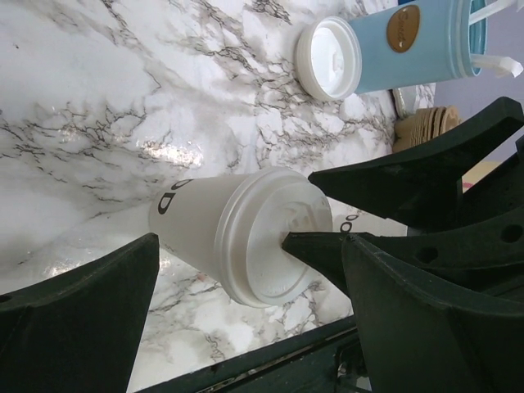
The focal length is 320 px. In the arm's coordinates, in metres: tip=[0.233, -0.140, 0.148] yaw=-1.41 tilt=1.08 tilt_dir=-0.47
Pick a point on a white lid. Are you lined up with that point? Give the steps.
White lid: pixel (328, 56)
Going straight down, the gripper lands at: (213, 233)
Error right in the picture ≈ 0.244 m
Error up in the picture ≈ 0.171 m
Picture right, in the arm's axes = (cos(yaw), sin(yaw)) = (cos(-1.41), sin(-1.41)) = (0.160, -0.987)
Picture up, in the arm's axes = (-sin(yaw), cos(yaw)) = (0.987, 0.160)
Move = error right * picture right + error up * picture up = 0.244 * (0.160, -0.987) + 0.171 * (0.987, 0.160) = (0.208, -0.213) m
New position = tip + move = (0.233, -0.140) + (0.208, -0.213) = (0.441, -0.353) m
Distance to move = sqrt(0.208^2 + (-0.213)^2) = 0.298 m
Lined up (within 0.02 m)? 0.298 >= 0.02, so no
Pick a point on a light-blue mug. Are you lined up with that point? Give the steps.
Light-blue mug: pixel (421, 41)
Going straight down, the gripper lands at: (213, 233)
Error right in the picture ≈ 0.312 m
Error up in the picture ≈ 0.186 m
Picture right, in the arm's axes = (cos(yaw), sin(yaw)) = (cos(-1.41), sin(-1.41)) = (0.160, -0.987)
Picture up, in the arm's axes = (-sin(yaw), cos(yaw)) = (0.987, 0.160)
Move = error right * picture right + error up * picture up = 0.312 * (0.160, -0.987) + 0.186 * (0.987, 0.160) = (0.234, -0.278) m
New position = tip + move = (0.233, -0.140) + (0.234, -0.278) = (0.467, -0.418) m
Distance to move = sqrt(0.234^2 + (-0.278)^2) = 0.363 m
Lined up (within 0.02 m)? 0.363 >= 0.02, so no
